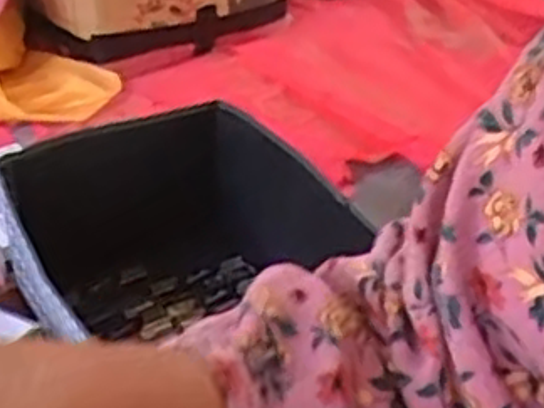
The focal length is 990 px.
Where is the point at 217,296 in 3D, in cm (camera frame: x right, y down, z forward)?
(-6.4, 10.8, 116.7)

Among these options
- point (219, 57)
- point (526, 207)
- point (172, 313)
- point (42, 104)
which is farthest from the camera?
point (219, 57)

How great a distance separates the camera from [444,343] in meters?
0.298

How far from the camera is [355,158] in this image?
1.405 metres

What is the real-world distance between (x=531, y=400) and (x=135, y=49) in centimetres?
139.1

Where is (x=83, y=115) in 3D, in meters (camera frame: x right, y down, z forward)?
(-0.301, -0.142, 1.559)

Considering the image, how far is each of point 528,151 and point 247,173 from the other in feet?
3.138

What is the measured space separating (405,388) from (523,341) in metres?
0.036

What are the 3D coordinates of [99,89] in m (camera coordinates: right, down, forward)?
(-0.276, -0.183, 1.571)

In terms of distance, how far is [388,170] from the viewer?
1425mm

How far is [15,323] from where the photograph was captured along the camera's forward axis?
3.210 feet

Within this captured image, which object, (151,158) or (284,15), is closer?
(151,158)

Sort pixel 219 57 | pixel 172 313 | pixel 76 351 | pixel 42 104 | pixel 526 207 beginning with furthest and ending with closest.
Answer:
pixel 219 57 > pixel 42 104 > pixel 172 313 > pixel 526 207 > pixel 76 351

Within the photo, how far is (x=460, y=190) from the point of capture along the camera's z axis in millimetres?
295

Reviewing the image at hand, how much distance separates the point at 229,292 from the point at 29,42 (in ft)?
2.155

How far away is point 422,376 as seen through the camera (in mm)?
299

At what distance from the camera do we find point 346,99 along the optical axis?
1.582 metres

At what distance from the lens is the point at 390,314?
321 mm

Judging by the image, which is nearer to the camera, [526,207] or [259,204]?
[526,207]

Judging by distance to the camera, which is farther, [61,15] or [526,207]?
[61,15]

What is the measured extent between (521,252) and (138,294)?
35.35 inches

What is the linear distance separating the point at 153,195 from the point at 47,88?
0.433 metres

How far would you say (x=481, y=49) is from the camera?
170.8 centimetres
